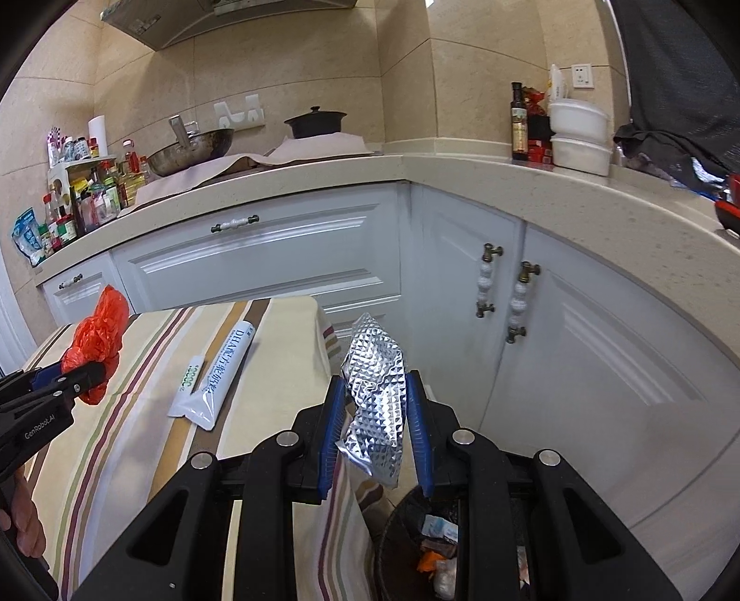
(1) In the actual world, pixel (250, 114) is how far from pixel (592, 203)? Roughly is fine.
Solution: Just about 44 inches.
(2) Give me the direct distance from pixel (340, 510) to pixel (378, 398). Roughly is fine.
Solution: It's about 7 inches.
(3) closer to camera: pixel (563, 228) or pixel (378, 398)?
Solution: That would be pixel (378, 398).
